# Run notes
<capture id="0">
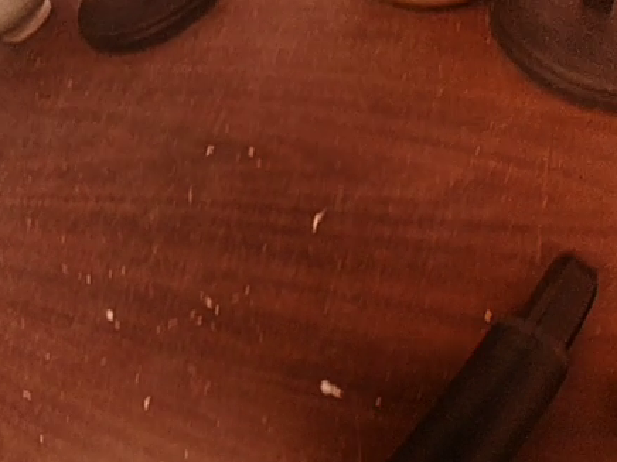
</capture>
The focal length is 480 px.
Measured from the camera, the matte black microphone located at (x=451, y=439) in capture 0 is 5.0 inches away.
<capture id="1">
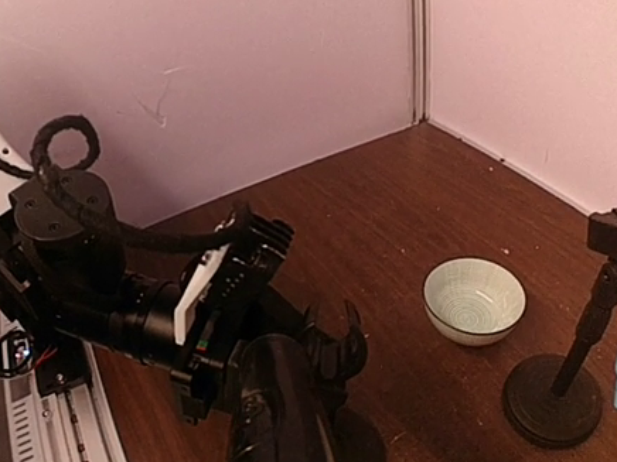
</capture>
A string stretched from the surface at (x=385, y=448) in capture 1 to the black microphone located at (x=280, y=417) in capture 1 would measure 13.3 inches.
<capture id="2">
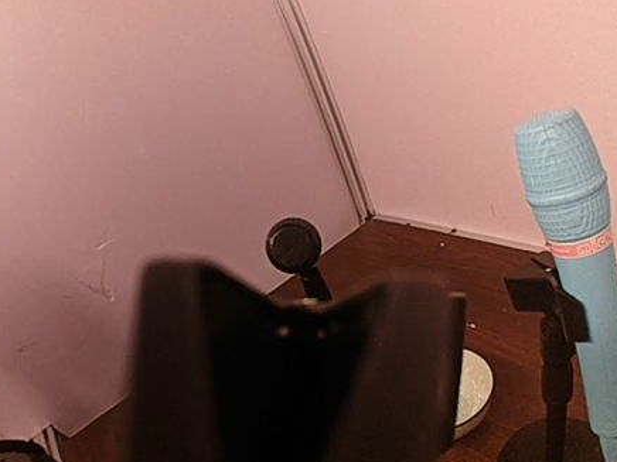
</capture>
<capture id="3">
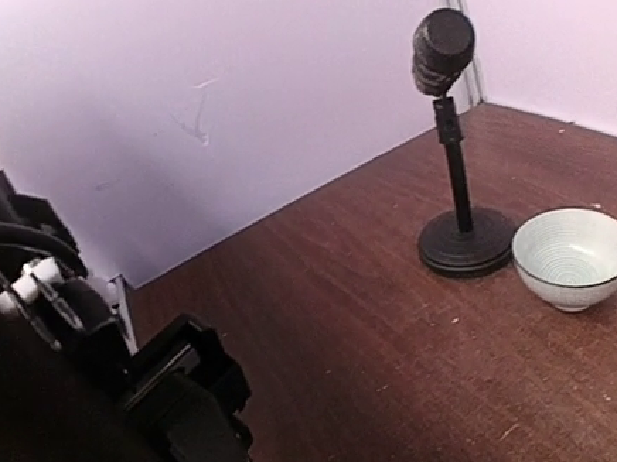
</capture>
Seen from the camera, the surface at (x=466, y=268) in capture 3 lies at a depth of 18.2 inches.
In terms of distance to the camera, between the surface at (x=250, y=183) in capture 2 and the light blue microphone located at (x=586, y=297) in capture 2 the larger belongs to the surface at (x=250, y=183) in capture 2.
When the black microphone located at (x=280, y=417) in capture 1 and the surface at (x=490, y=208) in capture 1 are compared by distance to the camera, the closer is the black microphone located at (x=280, y=417) in capture 1.
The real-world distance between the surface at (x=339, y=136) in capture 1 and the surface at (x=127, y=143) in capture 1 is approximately 15.8 inches.
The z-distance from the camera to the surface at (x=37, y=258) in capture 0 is 8.8 inches.
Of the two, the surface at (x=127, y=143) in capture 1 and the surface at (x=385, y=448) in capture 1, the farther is the surface at (x=127, y=143) in capture 1.
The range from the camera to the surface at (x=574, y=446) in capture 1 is 15.1 inches.
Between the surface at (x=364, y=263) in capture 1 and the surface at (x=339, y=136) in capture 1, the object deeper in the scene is the surface at (x=339, y=136) in capture 1.
